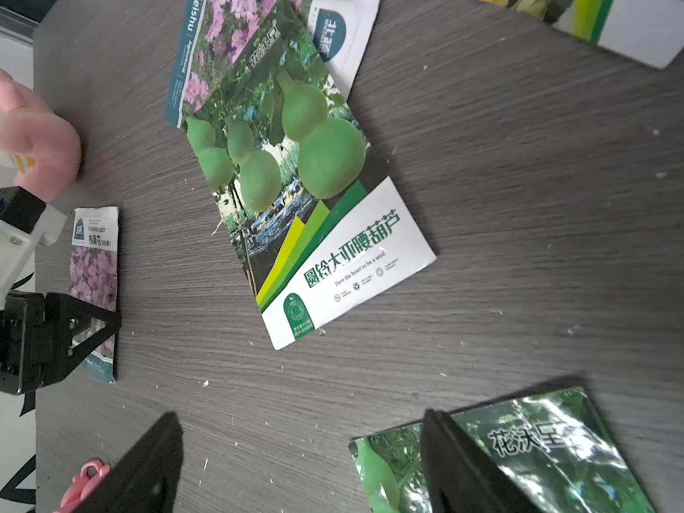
1. Cutting the photo along a vertical line between the pink plush toy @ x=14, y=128 and the gourd seed packet @ x=328, y=241, which half, right or left, would the pink plush toy end up in?
[A] left
[B] right
A
2. If the image were flipped horizontally, which would be further left, the gourd seed packet @ x=328, y=241 or the pink plush toy?
[A] the pink plush toy
[B] the gourd seed packet
B
3. If the pink plush toy were picked up and set down right beside the gourd seed packet @ x=328, y=241, would it have moved mostly toward the camera or away from the camera?
[A] away from the camera
[B] toward the camera
B
4. Rebuilding this photo as paper cutout layers, should the pink plush toy be placed behind the gourd seed packet @ x=328, y=241?
[A] no
[B] yes
B
